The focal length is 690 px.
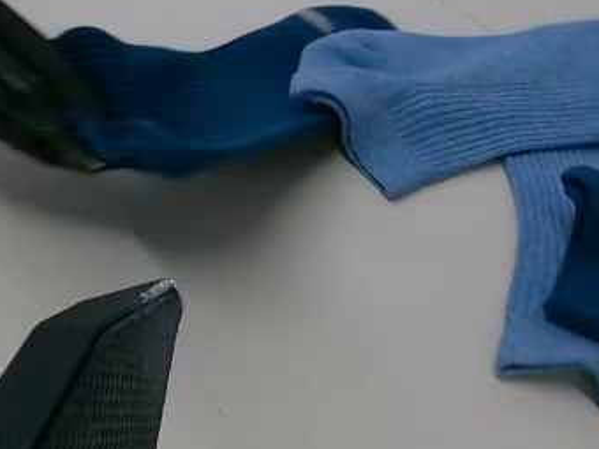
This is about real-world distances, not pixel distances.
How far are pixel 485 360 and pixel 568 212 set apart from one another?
7.5cm

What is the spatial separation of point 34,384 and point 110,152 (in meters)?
0.139

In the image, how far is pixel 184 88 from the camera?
26.7 cm

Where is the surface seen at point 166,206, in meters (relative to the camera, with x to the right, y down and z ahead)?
(-0.045, -0.005, 0.237)

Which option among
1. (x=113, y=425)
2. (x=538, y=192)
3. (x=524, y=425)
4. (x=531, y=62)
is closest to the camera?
(x=113, y=425)

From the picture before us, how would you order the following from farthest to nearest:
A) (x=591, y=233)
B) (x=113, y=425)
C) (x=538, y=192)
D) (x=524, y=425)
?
(x=538, y=192) → (x=591, y=233) → (x=524, y=425) → (x=113, y=425)

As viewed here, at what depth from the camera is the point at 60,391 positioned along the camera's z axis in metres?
0.068

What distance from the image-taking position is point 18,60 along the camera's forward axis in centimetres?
20.1

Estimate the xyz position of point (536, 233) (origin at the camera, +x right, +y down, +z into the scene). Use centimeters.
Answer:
(8.2, 0.3, 23.4)

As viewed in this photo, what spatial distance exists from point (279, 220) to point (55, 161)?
0.237 feet

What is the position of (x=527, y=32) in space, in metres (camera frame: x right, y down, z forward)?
(0.107, -0.090, 0.317)

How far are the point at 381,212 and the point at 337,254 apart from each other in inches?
1.06

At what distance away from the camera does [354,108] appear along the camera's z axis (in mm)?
259

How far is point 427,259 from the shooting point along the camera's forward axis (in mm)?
227

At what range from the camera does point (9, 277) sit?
0.212 m

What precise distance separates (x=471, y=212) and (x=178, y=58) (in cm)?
12.5

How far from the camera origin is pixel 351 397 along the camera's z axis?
0.615 ft

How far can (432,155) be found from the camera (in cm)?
25.7

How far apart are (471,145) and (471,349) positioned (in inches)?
3.71

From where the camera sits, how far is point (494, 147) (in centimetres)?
26.5

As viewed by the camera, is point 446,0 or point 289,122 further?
point 446,0

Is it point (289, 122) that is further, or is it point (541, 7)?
point (541, 7)
